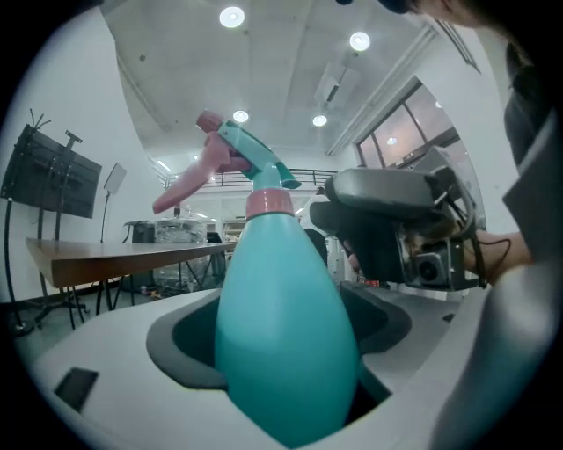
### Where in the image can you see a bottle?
(281, 326)

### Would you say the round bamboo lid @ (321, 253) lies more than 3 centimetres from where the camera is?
Not in the image.

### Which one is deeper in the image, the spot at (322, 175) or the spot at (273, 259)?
The spot at (322, 175).

